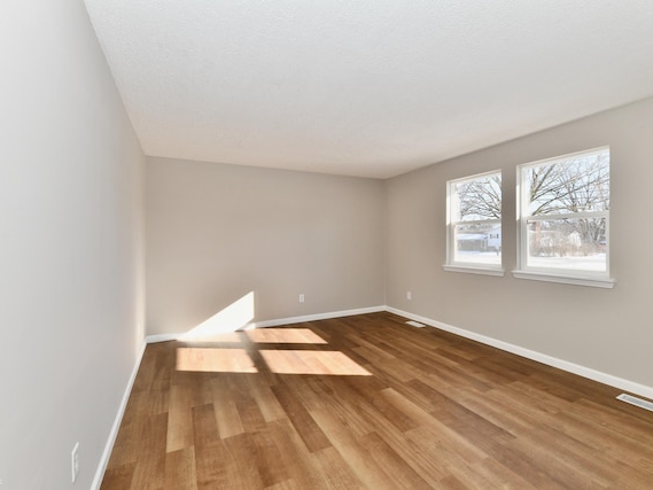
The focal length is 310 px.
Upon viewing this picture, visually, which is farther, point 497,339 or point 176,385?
point 497,339

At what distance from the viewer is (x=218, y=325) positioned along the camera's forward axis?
4.32m

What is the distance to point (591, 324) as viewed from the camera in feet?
8.94

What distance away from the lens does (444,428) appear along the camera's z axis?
2.06 meters

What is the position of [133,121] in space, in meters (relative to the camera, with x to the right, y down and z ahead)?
(-1.75, -1.13, 2.85)

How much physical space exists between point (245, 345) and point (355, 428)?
2.07 meters

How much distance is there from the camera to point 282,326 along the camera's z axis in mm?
4568

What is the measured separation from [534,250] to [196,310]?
417 cm

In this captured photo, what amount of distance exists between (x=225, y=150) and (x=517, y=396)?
152 inches

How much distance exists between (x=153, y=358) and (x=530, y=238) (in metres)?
4.31

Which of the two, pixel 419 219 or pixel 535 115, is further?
pixel 419 219

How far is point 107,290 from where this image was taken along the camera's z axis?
1879mm

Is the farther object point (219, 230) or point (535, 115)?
point (219, 230)

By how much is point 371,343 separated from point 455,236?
1880 mm

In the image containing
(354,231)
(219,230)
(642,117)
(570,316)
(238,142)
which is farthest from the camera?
(354,231)

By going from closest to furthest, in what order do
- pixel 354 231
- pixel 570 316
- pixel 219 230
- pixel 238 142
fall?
pixel 570 316, pixel 238 142, pixel 219 230, pixel 354 231

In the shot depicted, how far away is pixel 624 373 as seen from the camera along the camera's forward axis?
2523 mm

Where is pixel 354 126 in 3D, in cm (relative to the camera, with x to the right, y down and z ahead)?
(27, -115, 298)

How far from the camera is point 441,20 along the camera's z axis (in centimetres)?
155

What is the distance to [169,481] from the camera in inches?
64.9

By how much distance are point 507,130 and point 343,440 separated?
3.16 metres

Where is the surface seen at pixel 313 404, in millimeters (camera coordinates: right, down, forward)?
(-95, 1245, 2403)

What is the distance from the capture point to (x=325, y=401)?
2.45 meters
